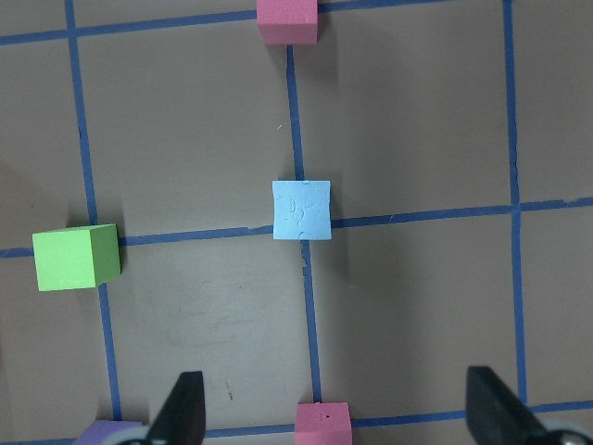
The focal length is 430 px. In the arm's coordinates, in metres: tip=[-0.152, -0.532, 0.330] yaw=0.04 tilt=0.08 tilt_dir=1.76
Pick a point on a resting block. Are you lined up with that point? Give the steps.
Resting block: at (75, 257)
Where the gripper would land: (315, 264)
Offset right in the picture: about -0.246 m
Offset up in the picture: about 0.019 m
Picture right, in the arm's axes = (cos(yaw), sin(yaw)) = (cos(0.04), sin(0.04)) = (0.999, 0.040)
Picture up, in the arm's axes = (-sin(yaw), cos(yaw)) = (-0.040, 0.999)
Move = offset right * picture right + offset up * picture up = -0.246 * (0.999, 0.040) + 0.019 * (-0.040, 0.999) = (-0.247, 0.009) m
New position = tip + move = (-0.152, -0.532) + (-0.247, 0.009) = (-0.399, -0.523) m
Distance to move = sqrt((-0.247)^2 + 0.009^2) = 0.247 m
Lined up (within 0.02 m)? 0.247 >= 0.02, so no
